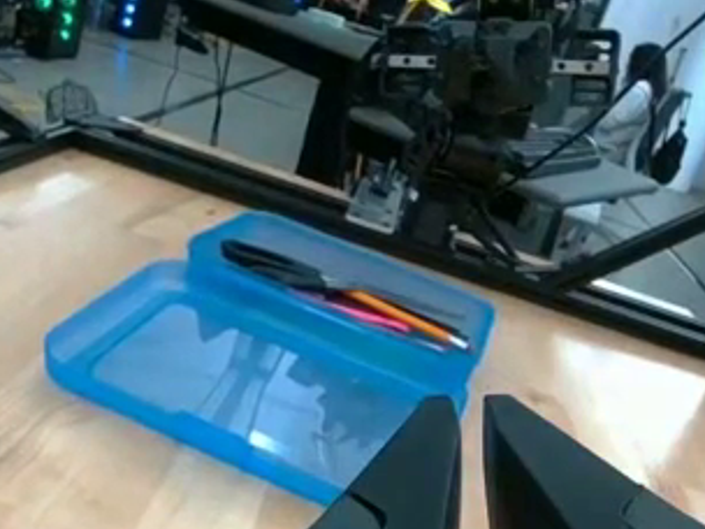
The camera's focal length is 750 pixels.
the point at (110, 172) or the point at (56, 8) farther away	point at (56, 8)
the point at (550, 42) vs the point at (149, 33) farther	point at (149, 33)
est. distance the point at (56, 8) to the point at (149, 33) (centimetres)	88.7
lens-to-point at (337, 460) distance (centimetres)	40.3
est. distance the point at (56, 430) to the point at (337, 460) (centimetres)	14.2
measured distance the point at (110, 172) to the point at (550, 42) (centimetres)	42.9
